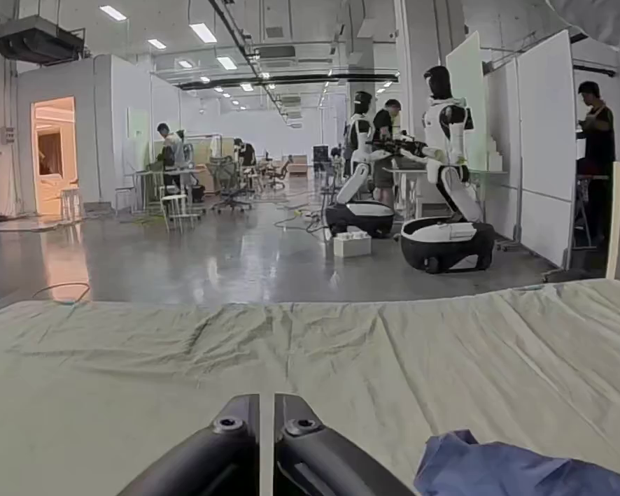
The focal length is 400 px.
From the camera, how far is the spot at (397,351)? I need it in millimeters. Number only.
802
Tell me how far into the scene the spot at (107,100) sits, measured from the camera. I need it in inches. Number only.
237.5
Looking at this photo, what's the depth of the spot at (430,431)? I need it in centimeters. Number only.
54.2
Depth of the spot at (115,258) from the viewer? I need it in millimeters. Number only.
3795
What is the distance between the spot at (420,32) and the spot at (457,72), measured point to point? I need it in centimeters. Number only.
185.2
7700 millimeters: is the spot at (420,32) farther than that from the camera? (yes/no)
No.
